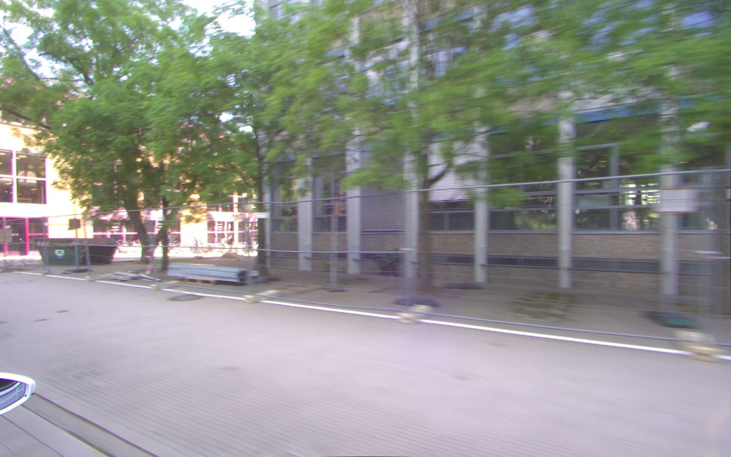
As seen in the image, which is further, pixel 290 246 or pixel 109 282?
pixel 290 246

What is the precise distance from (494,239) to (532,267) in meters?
1.52

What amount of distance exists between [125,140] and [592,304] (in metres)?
12.1

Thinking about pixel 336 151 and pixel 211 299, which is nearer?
pixel 336 151

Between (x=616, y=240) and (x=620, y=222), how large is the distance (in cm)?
54

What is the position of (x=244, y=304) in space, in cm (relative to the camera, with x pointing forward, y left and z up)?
(745, 242, -133)

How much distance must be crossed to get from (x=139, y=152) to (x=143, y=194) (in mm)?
2794

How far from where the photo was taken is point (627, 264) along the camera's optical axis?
11429 millimetres

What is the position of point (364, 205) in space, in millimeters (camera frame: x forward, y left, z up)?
(16253, 76, 1240)

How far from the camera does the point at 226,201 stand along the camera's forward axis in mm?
9230

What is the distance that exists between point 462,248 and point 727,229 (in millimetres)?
8289

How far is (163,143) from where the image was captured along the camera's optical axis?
9473mm

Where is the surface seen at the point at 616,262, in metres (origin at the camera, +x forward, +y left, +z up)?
(11.56, -7.76, -0.82)

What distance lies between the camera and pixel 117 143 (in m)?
12.1

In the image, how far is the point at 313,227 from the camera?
58.2 ft

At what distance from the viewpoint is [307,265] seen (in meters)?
17.6

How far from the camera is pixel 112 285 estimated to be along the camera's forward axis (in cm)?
1043

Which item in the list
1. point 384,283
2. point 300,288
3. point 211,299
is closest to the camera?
point 211,299

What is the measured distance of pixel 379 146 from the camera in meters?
5.82

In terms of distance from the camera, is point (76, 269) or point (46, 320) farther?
point (76, 269)

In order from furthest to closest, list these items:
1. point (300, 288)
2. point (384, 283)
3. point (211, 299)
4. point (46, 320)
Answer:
point (384, 283) > point (300, 288) > point (211, 299) > point (46, 320)

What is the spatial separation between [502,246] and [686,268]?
506 cm

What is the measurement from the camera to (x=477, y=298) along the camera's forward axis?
798cm
